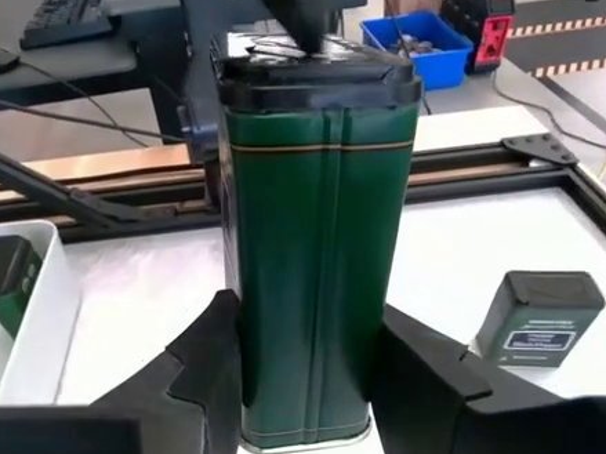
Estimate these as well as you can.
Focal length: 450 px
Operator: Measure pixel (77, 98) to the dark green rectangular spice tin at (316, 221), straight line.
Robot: 68.6 centimetres
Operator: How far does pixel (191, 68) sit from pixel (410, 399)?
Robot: 38.2 centimetres
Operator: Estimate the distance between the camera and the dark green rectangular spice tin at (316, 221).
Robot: 8.2 centimetres
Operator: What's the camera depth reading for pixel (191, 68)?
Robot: 39.7 centimetres
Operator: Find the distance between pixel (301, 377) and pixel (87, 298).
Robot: 39.7 centimetres
